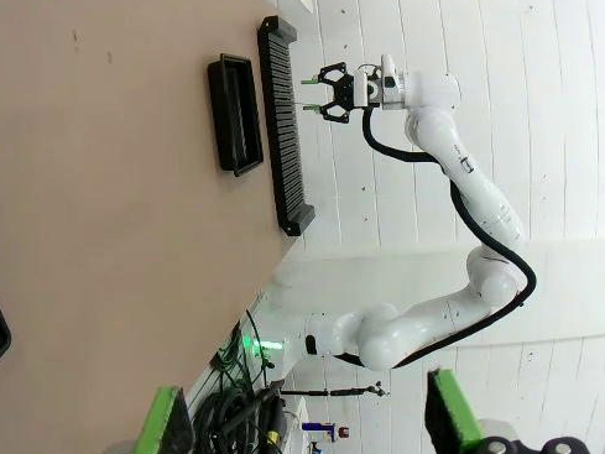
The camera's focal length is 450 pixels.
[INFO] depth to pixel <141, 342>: 44 centimeters
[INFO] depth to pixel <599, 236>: 191 centimeters
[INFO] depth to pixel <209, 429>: 83 centimeters
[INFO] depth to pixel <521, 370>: 214 centimeters
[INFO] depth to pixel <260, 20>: 89 centimeters
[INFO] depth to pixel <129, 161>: 44 centimeters
